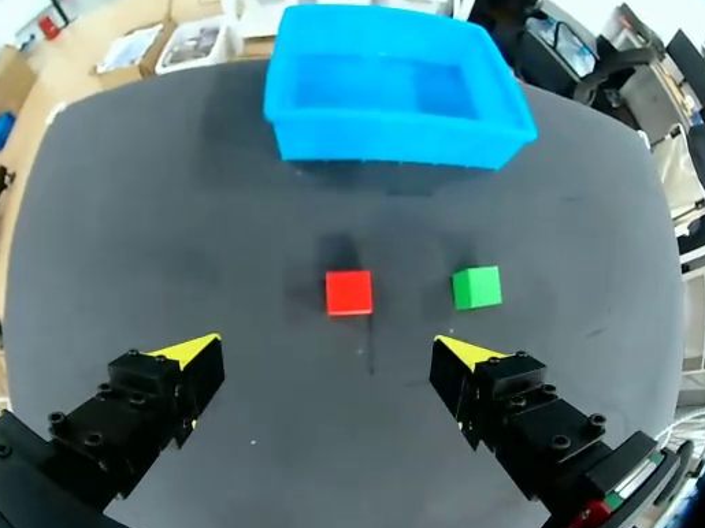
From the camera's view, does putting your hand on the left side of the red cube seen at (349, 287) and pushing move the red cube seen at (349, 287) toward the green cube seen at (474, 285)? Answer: Yes.
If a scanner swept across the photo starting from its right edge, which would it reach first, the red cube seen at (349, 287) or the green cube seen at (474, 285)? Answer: The green cube.
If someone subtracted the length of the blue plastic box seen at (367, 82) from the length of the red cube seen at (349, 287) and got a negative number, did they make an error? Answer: No.
